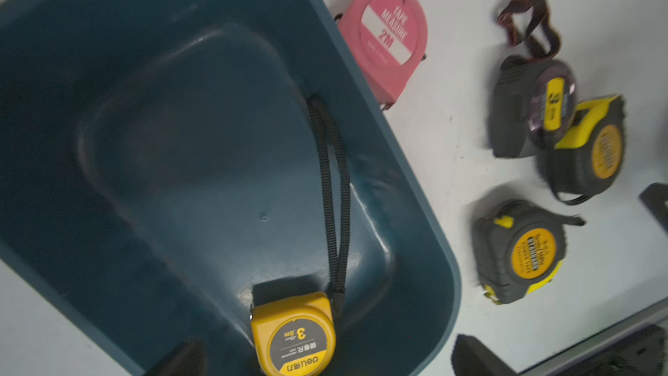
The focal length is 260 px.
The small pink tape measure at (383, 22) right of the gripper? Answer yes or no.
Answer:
yes
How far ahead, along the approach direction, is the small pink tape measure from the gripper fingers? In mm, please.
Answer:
144
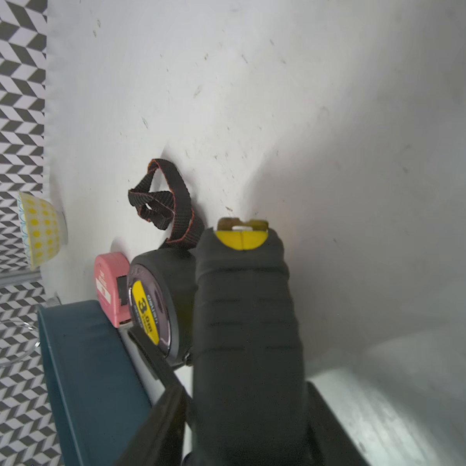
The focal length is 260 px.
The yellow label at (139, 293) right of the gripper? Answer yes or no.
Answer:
no
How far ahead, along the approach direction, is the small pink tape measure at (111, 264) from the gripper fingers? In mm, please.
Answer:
134
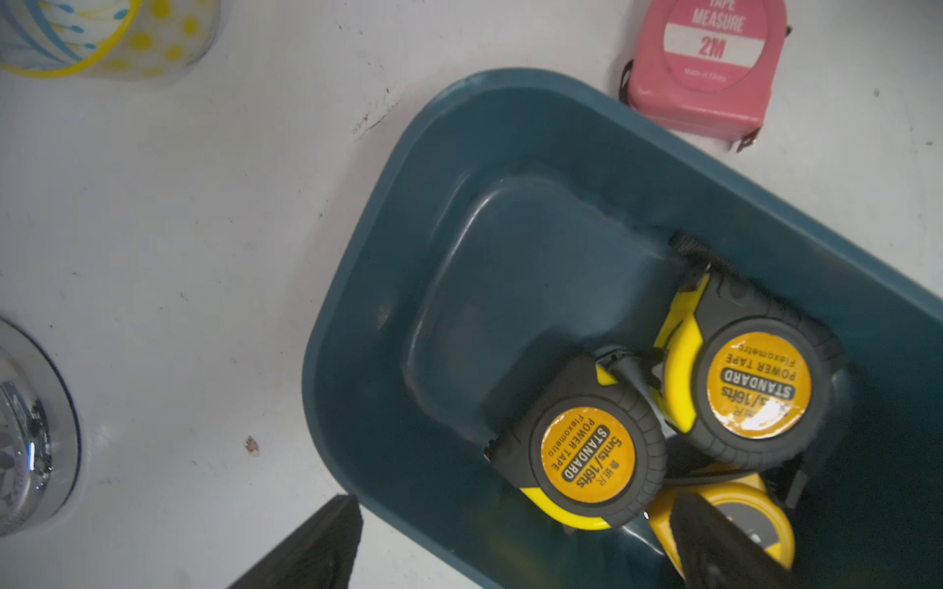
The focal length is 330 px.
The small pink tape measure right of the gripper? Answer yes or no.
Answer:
yes
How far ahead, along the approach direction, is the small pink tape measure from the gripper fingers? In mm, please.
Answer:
112
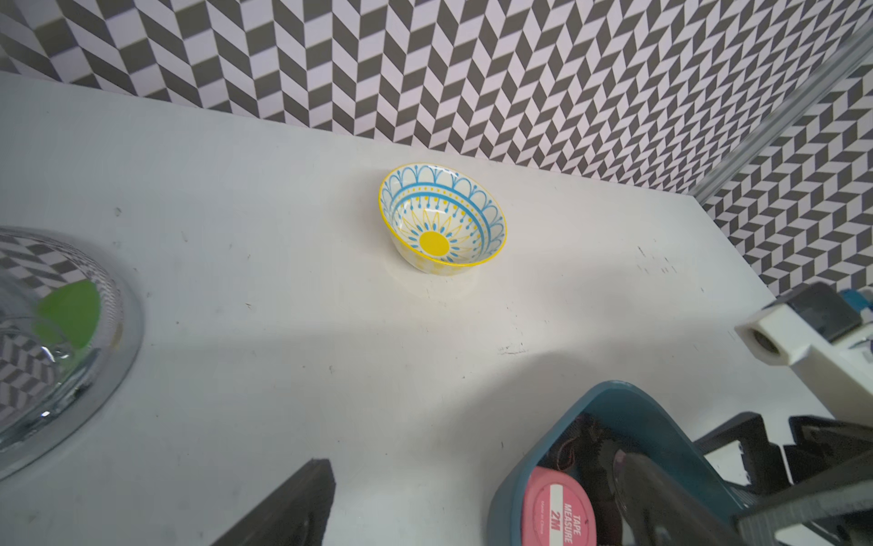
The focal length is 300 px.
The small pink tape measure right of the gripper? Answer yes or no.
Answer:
yes
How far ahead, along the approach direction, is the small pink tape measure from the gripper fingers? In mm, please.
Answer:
64
